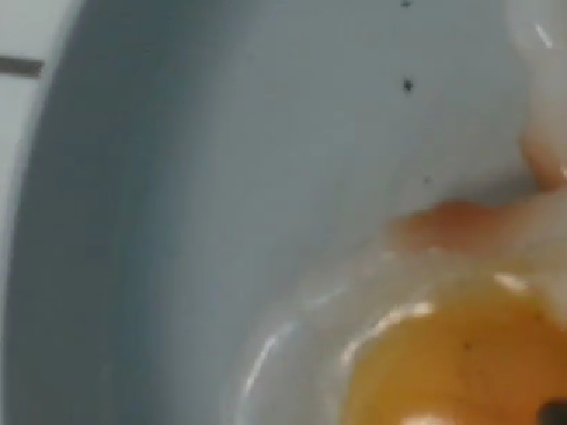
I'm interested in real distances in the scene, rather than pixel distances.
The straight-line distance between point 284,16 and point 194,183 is one inch.
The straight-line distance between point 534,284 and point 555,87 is one inch.
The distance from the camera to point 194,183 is seven inches.
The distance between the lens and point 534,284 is six inches.
